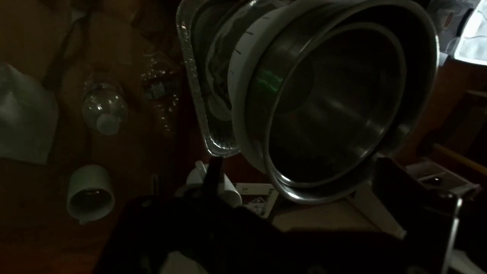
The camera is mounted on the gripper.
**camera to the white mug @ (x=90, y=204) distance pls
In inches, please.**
22.4 inches or so.

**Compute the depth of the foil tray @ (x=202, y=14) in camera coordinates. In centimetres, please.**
It's roughly 37.2 centimetres from the lens.

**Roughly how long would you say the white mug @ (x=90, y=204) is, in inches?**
close to 4.4 inches

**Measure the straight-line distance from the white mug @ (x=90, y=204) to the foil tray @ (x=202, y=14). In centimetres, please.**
approx 44.4 centimetres

